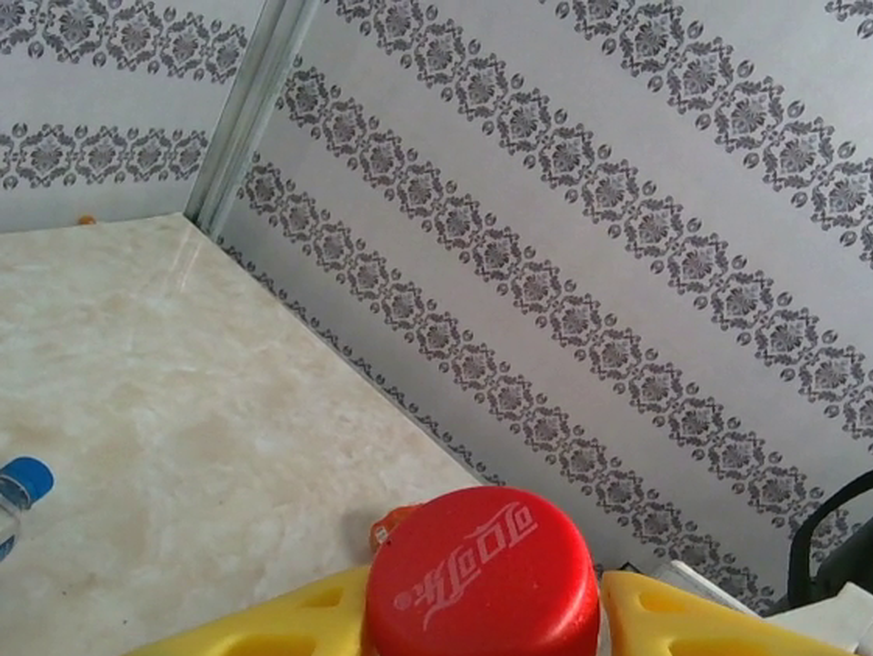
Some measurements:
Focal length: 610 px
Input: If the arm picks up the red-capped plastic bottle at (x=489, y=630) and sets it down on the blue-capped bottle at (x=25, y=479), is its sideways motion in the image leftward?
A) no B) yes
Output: B) yes
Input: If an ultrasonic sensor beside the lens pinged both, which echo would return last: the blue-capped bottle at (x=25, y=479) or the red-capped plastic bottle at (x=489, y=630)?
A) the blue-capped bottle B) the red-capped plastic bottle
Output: A) the blue-capped bottle
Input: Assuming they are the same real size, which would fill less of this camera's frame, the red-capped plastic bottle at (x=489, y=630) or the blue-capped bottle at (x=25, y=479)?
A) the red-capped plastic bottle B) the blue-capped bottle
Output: B) the blue-capped bottle
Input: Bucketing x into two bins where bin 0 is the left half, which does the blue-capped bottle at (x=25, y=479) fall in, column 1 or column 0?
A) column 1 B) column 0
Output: B) column 0
